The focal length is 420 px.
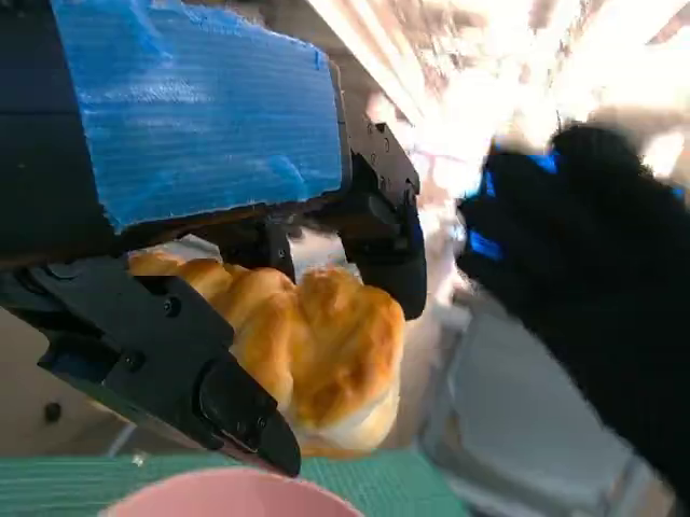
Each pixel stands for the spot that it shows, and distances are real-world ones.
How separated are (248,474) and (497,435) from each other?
85.8 centimetres

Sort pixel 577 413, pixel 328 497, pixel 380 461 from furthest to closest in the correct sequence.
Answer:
1. pixel 577 413
2. pixel 380 461
3. pixel 328 497

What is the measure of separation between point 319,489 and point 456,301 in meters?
0.871

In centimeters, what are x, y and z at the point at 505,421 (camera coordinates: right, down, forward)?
(37.8, 37.7, 98.5)

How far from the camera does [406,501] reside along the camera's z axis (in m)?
0.442

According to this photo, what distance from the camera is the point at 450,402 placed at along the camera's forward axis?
40.31 inches

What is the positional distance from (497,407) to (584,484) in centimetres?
25.3

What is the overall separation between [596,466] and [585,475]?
3.2cm

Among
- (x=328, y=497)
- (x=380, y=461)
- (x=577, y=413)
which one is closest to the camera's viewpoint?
(x=328, y=497)

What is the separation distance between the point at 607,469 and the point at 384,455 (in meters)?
0.722

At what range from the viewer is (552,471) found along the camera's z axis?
96.9 centimetres

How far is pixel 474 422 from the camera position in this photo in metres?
1.011

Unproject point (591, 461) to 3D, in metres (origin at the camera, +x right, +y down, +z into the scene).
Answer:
(0.557, 0.451, 0.940)

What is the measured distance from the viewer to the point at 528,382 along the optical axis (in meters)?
0.953

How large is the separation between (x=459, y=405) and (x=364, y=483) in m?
0.626

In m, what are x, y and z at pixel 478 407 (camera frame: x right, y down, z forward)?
(0.320, 0.349, 1.001)

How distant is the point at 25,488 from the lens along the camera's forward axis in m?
0.349

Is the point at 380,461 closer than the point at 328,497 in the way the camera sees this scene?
No

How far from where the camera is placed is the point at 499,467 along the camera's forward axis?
39.53 inches

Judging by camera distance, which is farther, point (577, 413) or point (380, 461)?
point (577, 413)

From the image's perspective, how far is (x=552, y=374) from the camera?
0.934 meters

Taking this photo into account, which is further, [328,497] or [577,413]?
[577,413]

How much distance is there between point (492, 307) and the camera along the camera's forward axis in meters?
1.005
